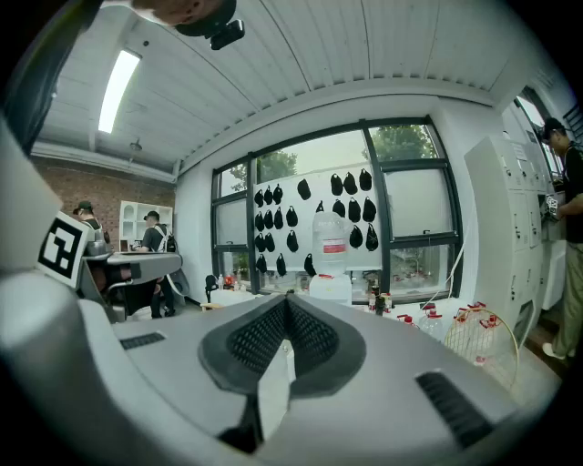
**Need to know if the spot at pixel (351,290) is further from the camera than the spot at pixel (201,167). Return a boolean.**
false

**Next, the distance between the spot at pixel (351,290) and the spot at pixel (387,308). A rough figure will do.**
about 0.6 m

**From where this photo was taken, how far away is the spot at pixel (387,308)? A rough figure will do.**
about 1.1 m

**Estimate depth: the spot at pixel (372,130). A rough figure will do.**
about 1.4 m

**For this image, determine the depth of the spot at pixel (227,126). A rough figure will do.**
about 1.7 m

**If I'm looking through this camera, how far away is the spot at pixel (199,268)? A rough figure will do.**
about 2.0 m

